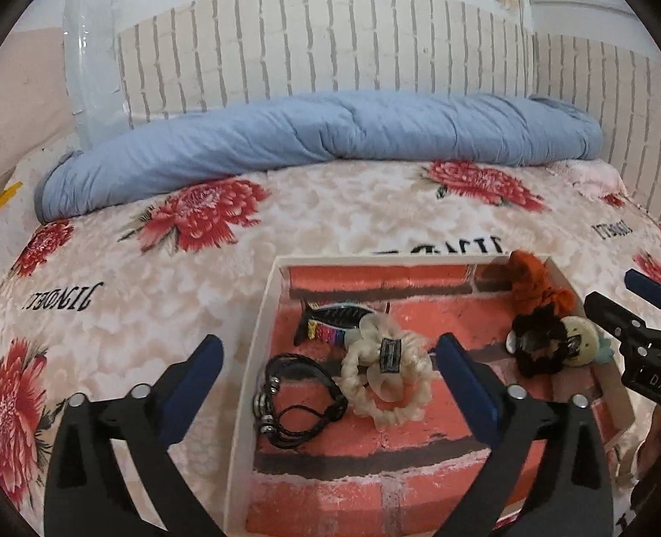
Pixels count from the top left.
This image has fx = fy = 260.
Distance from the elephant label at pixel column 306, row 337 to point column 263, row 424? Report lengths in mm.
I don't see any elephant label in this image.
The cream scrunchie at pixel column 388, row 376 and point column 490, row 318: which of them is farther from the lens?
Point column 490, row 318 lies farther out.
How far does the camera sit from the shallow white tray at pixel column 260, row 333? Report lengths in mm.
About 192 mm from the camera.
